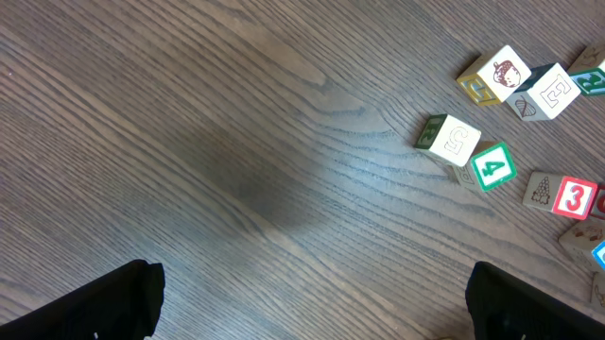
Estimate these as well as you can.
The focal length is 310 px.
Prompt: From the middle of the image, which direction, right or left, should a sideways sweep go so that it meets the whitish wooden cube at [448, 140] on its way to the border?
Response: right

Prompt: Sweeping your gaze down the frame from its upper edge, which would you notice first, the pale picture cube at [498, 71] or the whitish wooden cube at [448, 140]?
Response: the pale picture cube

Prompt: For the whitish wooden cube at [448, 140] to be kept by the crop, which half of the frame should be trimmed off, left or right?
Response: left

